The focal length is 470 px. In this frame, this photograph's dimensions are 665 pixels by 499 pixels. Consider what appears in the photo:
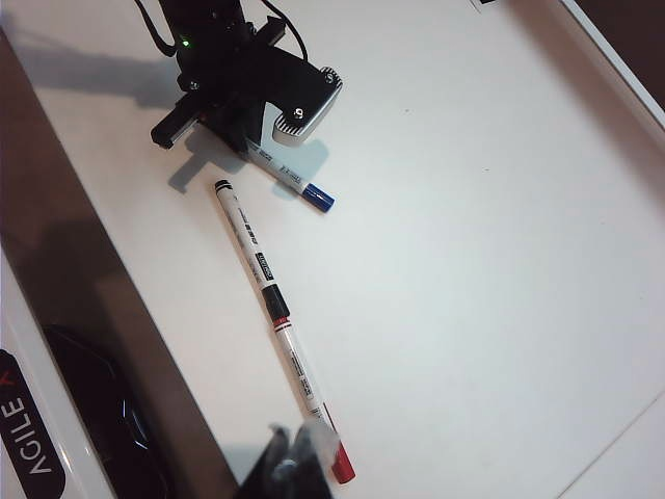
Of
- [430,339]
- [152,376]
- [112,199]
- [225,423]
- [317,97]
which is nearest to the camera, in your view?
[317,97]

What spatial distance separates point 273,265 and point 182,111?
0.156m

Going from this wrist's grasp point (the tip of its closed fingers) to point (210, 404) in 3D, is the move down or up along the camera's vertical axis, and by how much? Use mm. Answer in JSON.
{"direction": "down", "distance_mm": 92}

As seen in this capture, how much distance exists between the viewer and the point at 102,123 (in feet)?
1.483

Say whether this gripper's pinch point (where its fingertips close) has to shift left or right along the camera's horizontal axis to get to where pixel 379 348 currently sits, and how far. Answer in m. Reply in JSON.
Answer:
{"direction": "right", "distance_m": 0.048}

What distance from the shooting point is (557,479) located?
447 mm

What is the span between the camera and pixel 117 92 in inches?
18.40

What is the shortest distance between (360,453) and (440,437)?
7.8 centimetres

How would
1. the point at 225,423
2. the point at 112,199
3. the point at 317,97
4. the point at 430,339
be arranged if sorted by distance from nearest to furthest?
the point at 317,97
the point at 225,423
the point at 112,199
the point at 430,339

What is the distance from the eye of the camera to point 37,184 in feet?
3.903

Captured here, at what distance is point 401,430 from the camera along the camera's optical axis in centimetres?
42.5

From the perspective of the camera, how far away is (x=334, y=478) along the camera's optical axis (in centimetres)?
39.6

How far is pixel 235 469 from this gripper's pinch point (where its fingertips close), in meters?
0.325

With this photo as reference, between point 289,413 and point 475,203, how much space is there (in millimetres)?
305

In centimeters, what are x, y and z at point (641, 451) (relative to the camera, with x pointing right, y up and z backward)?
(30.9, -20.7, -48.1)

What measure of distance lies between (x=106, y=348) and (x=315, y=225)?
85.4 centimetres

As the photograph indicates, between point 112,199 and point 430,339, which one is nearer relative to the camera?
point 112,199

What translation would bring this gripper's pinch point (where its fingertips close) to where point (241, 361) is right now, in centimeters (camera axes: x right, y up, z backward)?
(-7.5, -6.1, -31.4)

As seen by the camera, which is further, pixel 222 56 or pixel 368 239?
pixel 368 239

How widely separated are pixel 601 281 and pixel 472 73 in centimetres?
29.8

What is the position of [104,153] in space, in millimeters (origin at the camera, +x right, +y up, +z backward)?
(-218, 88, -442)

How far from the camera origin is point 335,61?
555 mm

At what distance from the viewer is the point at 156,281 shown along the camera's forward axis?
1.359 feet

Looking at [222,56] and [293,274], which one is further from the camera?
[293,274]

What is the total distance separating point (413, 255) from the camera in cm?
49.2

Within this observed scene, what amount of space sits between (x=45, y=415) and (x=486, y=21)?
0.676 meters

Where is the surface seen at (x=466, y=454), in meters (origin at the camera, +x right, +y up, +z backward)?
(0.116, -0.188, -0.433)
